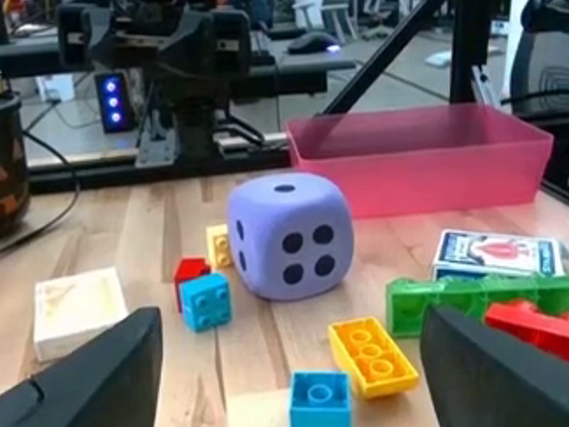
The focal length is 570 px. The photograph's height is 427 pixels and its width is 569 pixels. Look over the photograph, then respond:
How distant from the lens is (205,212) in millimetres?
617

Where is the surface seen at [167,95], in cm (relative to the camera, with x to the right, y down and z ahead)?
(-14.5, -14.5, 69.2)

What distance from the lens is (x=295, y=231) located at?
41.6 cm

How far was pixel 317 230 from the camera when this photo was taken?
422mm

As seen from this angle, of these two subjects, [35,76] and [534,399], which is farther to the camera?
[35,76]

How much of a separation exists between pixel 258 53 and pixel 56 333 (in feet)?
2.894

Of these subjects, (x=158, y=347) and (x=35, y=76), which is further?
(x=35, y=76)

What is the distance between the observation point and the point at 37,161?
0.739 metres

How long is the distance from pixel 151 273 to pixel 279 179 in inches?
5.57

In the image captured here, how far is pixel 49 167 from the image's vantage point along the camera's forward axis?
72.3 centimetres

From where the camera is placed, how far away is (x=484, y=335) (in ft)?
0.302

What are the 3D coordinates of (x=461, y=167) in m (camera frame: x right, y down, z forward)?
(0.170, -0.045, 0.564)

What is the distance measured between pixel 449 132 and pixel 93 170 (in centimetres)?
45.1

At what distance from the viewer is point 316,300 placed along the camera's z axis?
438 millimetres

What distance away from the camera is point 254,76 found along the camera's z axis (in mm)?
1116

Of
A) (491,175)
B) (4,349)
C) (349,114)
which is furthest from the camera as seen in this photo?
(349,114)

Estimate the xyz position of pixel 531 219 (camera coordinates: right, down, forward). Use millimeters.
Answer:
(233, 6, 553)

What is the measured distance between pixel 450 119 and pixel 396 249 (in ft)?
0.907

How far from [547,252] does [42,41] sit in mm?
1068

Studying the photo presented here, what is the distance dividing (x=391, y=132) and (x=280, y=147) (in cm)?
14.2

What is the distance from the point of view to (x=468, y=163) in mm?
563

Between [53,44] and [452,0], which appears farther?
[53,44]

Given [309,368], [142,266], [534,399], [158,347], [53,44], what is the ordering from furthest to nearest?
1. [53,44]
2. [142,266]
3. [309,368]
4. [158,347]
5. [534,399]
